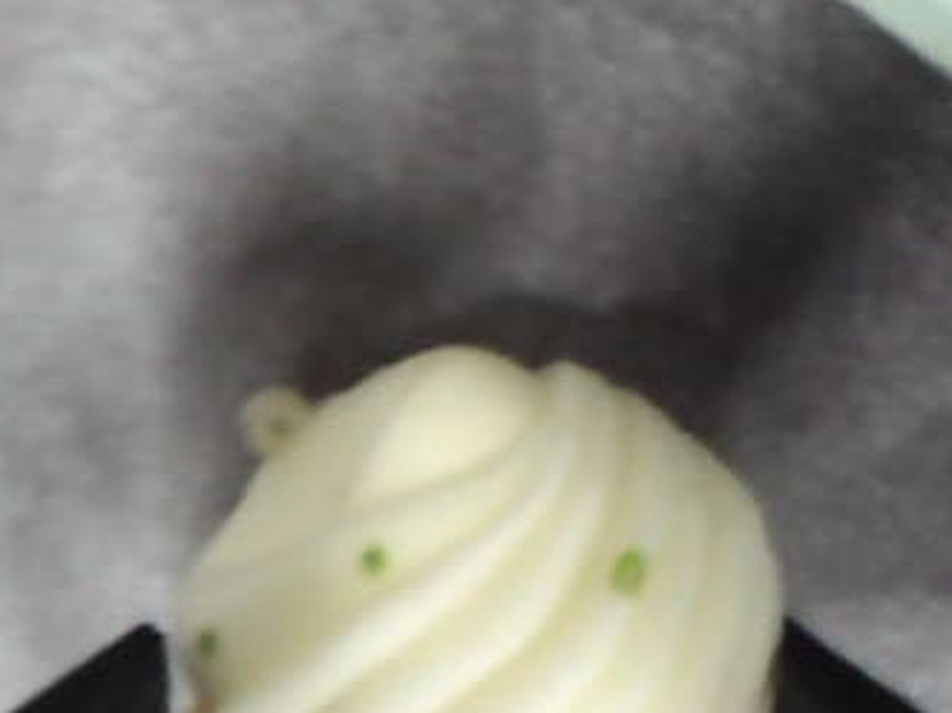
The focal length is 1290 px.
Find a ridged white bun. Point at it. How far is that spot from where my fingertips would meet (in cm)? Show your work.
Where the fingertips would meet: at (464, 666), depth ≈ 12.3 cm
Ridged white bun: at (478, 619), depth ≈ 9.6 cm
Forward = object depth - fingertip depth = 9.6 - 12.3 = -2.7 cm
Right of the fingertips ≈ 0.1 cm
Down from the fingertips ≈ -1.0 cm
Total distance = √(forward² + right² + down²) = √((-2.7)² + 0.1² + (-1.0)²) = 2.9 cm
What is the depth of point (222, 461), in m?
0.129
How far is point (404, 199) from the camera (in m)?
0.121
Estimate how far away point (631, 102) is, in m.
0.118
